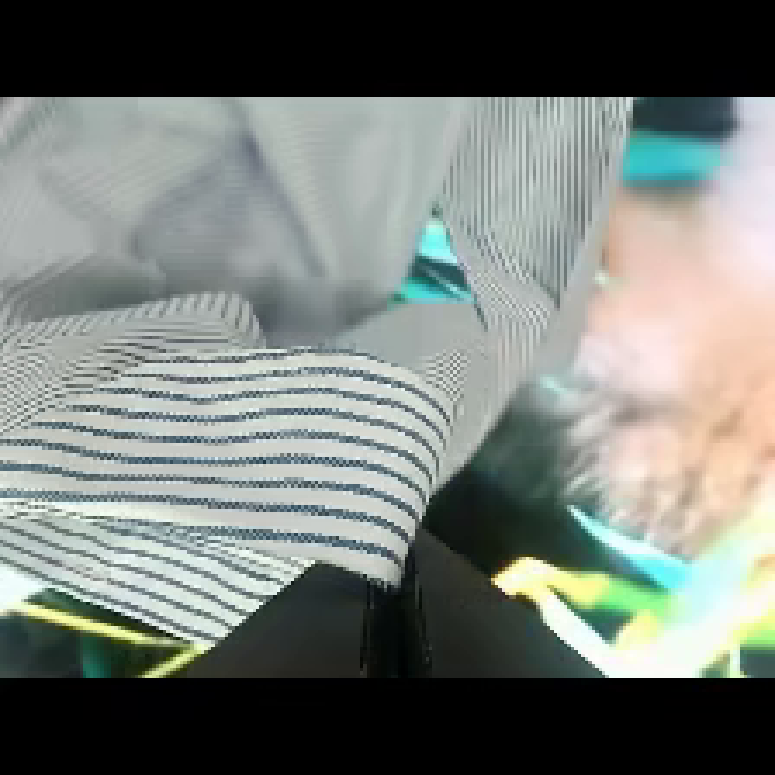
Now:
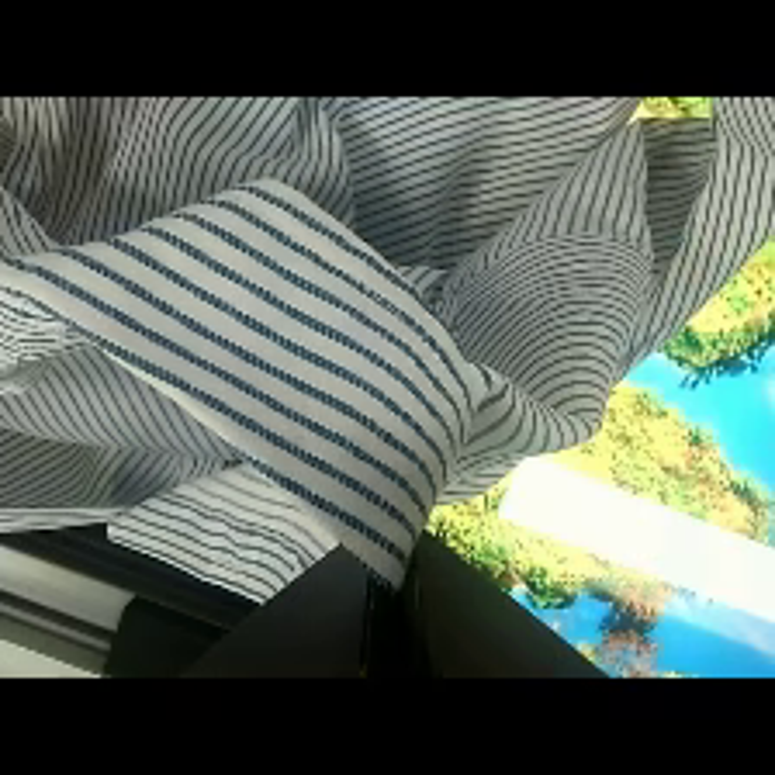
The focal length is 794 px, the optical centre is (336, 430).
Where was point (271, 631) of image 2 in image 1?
on the gripper
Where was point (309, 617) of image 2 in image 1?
on the gripper
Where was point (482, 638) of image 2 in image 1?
on the gripper
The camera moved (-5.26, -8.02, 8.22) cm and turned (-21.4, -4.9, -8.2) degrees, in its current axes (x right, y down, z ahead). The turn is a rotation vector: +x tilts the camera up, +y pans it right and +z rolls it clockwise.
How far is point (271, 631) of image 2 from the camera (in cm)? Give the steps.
In image 1: it moves with the camera, so can't triangulate
Depth: about 11.5 cm
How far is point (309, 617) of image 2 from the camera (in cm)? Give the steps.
In image 1: it moves with the camera, so can't triangulate
Depth: about 11.8 cm
